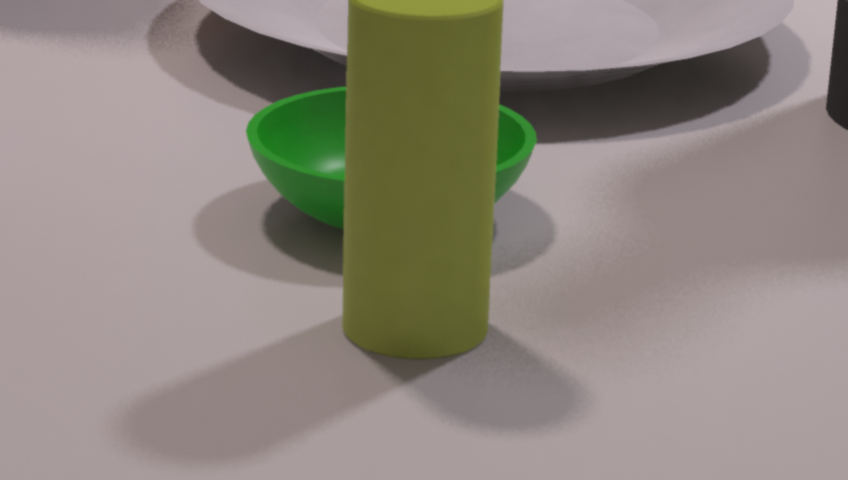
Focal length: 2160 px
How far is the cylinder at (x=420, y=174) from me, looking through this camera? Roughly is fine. The estimated depth of the cylinder at (x=420, y=174) from the camera is 506mm.
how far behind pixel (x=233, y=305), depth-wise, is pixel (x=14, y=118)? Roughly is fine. The difference in camera distance, pixel (x=14, y=118) minus pixel (x=233, y=305), is 124mm.
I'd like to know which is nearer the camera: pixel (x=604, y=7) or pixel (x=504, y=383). The nearer to the camera, of pixel (x=604, y=7) and pixel (x=504, y=383), is pixel (x=504, y=383).
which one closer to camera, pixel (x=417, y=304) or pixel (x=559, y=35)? The nearer to the camera, of pixel (x=417, y=304) and pixel (x=559, y=35), is pixel (x=417, y=304).
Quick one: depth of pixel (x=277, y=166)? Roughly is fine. Measured from the camera, pixel (x=277, y=166) is 579mm away.
